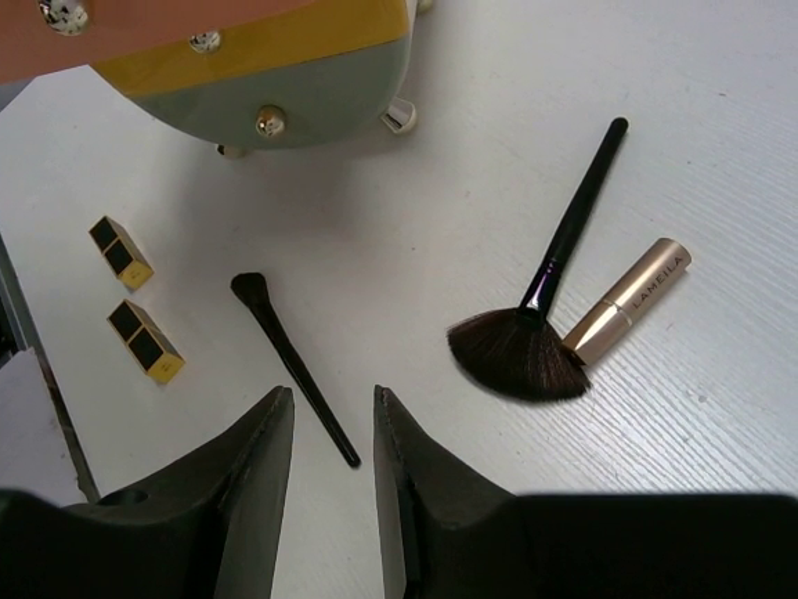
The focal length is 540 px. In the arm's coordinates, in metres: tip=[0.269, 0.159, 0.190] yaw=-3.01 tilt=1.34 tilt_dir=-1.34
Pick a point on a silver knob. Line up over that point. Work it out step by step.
Silver knob: at (206, 47)
Spot straight below the gripper: (463, 494)
Error right in the picture ≈ -0.105 m
Error up in the picture ≈ 0.242 m
Picture right, in the arm's axes = (cos(yaw), sin(yaw)) = (cos(-3.01), sin(-3.01)) = (-0.991, -0.131)
Picture up, in the arm's axes = (-sin(yaw), cos(yaw)) = (0.131, -0.991)
Move = error right × picture right + error up × picture up = -0.105 × (-0.991, -0.131) + 0.242 × (0.131, -0.991) = (0.136, -0.226) m
Goal = tip + move = (0.269, 0.159) + (0.136, -0.226) = (0.405, -0.067) m
Distance to move = √(0.136² + (-0.226)²) = 0.264 m
Lined up already (within 0.02 m)? 0.264 ≥ 0.02, so no
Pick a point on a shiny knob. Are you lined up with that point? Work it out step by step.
Shiny knob: at (270, 118)
Spot straight below the gripper: (463, 494)
Error right in the picture ≈ -0.101 m
Error up in the picture ≈ 0.249 m
Picture right, in the arm's axes = (cos(yaw), sin(yaw)) = (cos(-3.01), sin(-3.01)) = (-0.991, -0.131)
Picture up, in the arm's axes = (-sin(yaw), cos(yaw)) = (0.131, -0.991)
Move = error right × picture right + error up × picture up = -0.101 × (-0.991, -0.131) + 0.249 × (0.131, -0.991) = (0.133, -0.234) m
Goal = tip + move = (0.269, 0.159) + (0.133, -0.234) = (0.402, -0.075) m
Distance to move = √(0.133² + (-0.234)²) = 0.269 m
Lined up (within 0.02 m)? 0.269 ≥ 0.02, so no
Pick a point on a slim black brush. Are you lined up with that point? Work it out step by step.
Slim black brush: at (511, 352)
Spot straight below the gripper: (463, 494)
Error right in the picture ≈ 0.036 m
Error up in the picture ≈ 0.074 m
Picture right, in the arm's axes = (cos(yaw), sin(yaw)) = (cos(-3.01), sin(-3.01)) = (-0.991, -0.131)
Picture up, in the arm's axes = (-sin(yaw), cos(yaw)) = (0.131, -0.991)
Move = error right × picture right + error up × picture up = 0.036 × (-0.991, -0.131) + 0.074 × (0.131, -0.991) = (-0.026, -0.078) m
Goal = tip + move = (0.269, 0.159) + (-0.026, -0.078) = (0.243, 0.081) m
Distance to move = √((-0.026)² + (-0.078)²) = 0.082 m
Lined up (within 0.02 m)? 0.082 ≥ 0.02, so no
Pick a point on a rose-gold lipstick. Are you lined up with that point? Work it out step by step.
Rose-gold lipstick: at (664, 263)
Spot straight below the gripper: (463, 494)
Error right in the picture ≈ 0.120 m
Error up in the picture ≈ 0.108 m
Picture right, in the arm's axes = (cos(yaw), sin(yaw)) = (cos(-3.01), sin(-3.01)) = (-0.991, -0.131)
Picture up, in the arm's axes = (-sin(yaw), cos(yaw)) = (0.131, -0.991)
Move = error right × picture right + error up × picture up = 0.120 × (-0.991, -0.131) + 0.108 × (0.131, -0.991) = (-0.105, -0.123) m
Goal = tip + move = (0.269, 0.159) + (-0.105, -0.123) = (0.164, 0.036) m
Distance to move = √((-0.105)² + (-0.123)²) = 0.162 m
Lined up (within 0.02 m)? 0.162 ≥ 0.02, so no
